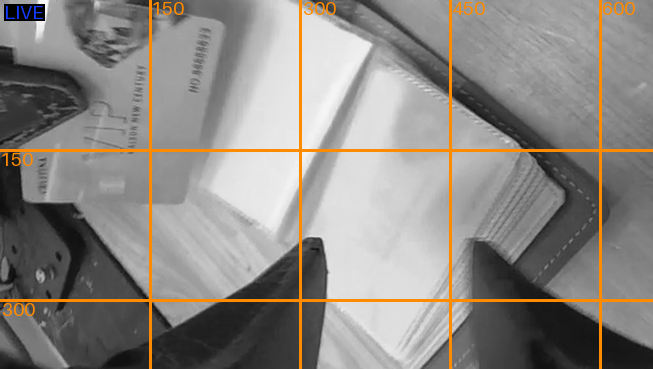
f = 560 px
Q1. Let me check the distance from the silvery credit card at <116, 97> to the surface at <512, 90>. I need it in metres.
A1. ~0.12m

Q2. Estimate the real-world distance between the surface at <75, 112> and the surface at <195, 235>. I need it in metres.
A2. ~0.11m

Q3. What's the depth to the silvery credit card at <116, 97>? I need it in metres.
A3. ~0.18m

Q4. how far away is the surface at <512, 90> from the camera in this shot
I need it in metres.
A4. ~0.16m

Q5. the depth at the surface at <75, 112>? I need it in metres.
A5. ~0.17m

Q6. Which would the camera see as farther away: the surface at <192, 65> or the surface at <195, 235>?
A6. the surface at <195, 235>

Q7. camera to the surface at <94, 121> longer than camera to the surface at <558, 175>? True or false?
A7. true

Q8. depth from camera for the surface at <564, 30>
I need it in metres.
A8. ~0.14m

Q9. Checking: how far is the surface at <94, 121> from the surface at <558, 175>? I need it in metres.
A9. ~0.14m

